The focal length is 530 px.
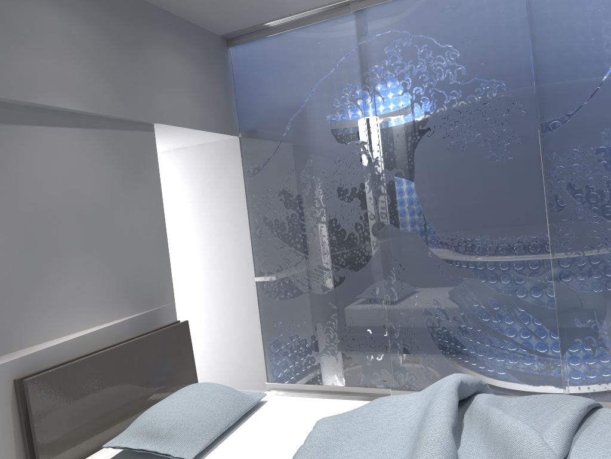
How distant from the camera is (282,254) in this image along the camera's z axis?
13.1ft

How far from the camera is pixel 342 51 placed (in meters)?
3.67

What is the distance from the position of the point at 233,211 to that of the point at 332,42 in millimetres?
1475

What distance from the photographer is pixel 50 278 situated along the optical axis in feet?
8.20

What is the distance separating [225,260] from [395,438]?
2.48m

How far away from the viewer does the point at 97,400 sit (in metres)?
2.40

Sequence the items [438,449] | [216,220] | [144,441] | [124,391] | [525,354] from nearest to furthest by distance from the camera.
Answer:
[438,449] < [144,441] < [124,391] < [525,354] < [216,220]

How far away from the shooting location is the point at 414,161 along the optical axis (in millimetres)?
3486

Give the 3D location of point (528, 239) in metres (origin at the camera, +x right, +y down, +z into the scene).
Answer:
(1.36, 0.06, 3.23)

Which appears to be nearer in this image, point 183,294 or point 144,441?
point 144,441

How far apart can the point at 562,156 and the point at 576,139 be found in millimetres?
117

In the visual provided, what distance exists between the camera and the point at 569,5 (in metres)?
3.01

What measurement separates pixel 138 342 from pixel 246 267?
157 cm

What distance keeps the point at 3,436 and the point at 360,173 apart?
254 centimetres

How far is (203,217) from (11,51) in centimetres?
213

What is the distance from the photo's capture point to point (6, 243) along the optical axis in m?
2.32

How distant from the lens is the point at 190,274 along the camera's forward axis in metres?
4.41

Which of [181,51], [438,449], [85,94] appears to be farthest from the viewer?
[181,51]

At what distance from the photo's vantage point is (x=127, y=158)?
9.89 ft

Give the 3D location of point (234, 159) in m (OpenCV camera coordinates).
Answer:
(-0.55, -0.55, 4.13)

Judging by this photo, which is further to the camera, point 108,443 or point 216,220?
point 216,220

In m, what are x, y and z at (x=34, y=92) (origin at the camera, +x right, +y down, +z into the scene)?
(-1.25, -0.63, 2.44)

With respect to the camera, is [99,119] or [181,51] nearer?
[99,119]
